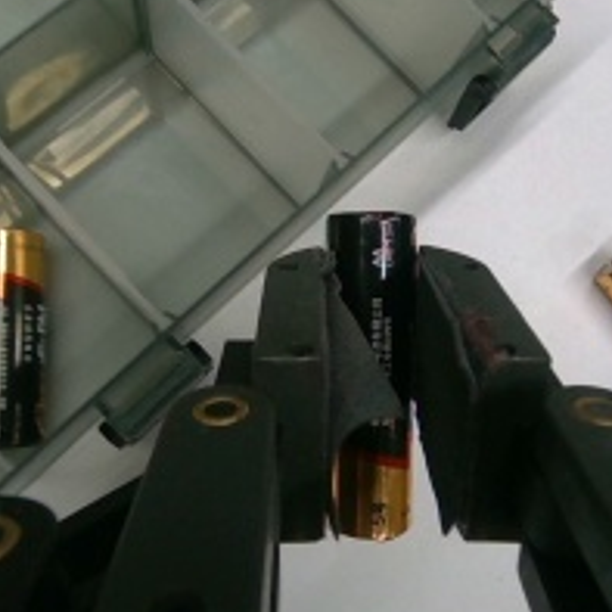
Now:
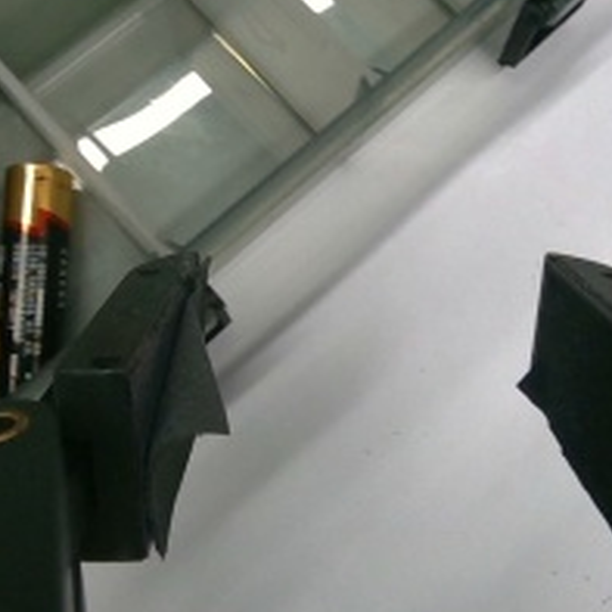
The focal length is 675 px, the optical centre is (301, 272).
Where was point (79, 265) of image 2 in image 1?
[61, 320]
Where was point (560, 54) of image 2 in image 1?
[502, 115]
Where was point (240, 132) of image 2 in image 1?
[216, 190]
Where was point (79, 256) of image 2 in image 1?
[61, 312]
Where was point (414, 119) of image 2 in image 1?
[373, 177]
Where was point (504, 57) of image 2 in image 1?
[453, 121]
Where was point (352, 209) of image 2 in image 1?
hidden
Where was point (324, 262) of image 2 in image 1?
hidden
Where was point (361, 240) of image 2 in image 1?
hidden
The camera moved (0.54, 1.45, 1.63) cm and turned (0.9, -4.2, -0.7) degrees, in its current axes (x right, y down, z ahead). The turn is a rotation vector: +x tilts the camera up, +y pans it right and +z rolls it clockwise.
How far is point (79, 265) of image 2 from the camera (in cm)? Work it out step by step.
Same point in image 1: (61, 320)
Lens distortion: small
Corrected for the turn = (61, 320) rotated by (-0.9, 4.2, 0.7) degrees = (115, 327)
Parallax in y = 327 - 265 = 62 px
Pixels from centre = 327 - 272 = 55 px
Depth = (focal length * move down - pixels from centre * move ahead) / parallax = (675 * 1.45 - 55 * 1.63) / 62 = (978.75 - 89.65) / 62 = 889.1 / 62 = 14.3 cm
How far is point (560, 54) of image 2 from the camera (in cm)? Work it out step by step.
Same point in image 1: (502, 115)
Lens distortion: small
Corrected for the turn = (502, 115) rotated by (-0.9, 4.2, 0.7) degrees = (558, 125)
Parallax in y = 125 - 54 = 71 px
Pixels from centre = 125 - 272 = -147 px
Depth = (focal length * move down - pixels from centre * move ahead) / parallax = (675 * 1.45 - (-147) * 1.63) / 71 = (978.75 - (-239.61)) / 71 = 1218.36 / 71 = 17.2 cm
